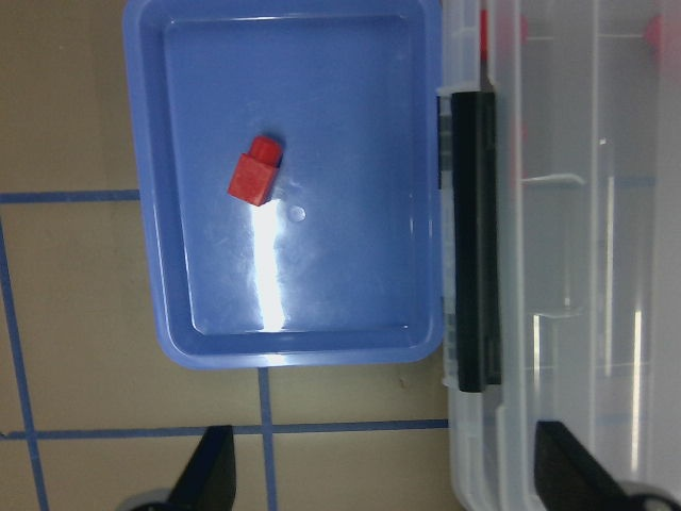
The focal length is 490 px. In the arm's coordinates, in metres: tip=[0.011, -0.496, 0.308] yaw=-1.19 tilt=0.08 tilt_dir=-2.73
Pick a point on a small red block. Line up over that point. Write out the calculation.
Small red block: at (256, 169)
Going straight down, the gripper lands at: (355, 257)
Error right in the image ≈ -0.086 m
Error up in the image ≈ 0.083 m
Image right, in the arm's axes = (cos(yaw), sin(yaw)) = (cos(-1.19), sin(-1.19)) = (0.372, -0.928)
Image up, in the arm's axes = (-sin(yaw), cos(yaw)) = (0.928, 0.372)
Move = error right * image right + error up * image up = -0.086 * (0.372, -0.928) + 0.083 * (0.928, 0.372) = (0.045, 0.111) m
New position = tip + move = (0.011, -0.496) + (0.045, 0.111) = (0.056, -0.385) m
Distance to move = sqrt(0.045^2 + 0.111^2) = 0.120 m
Lined up before moving (within 0.02 m)? 0.120 >= 0.02, so no
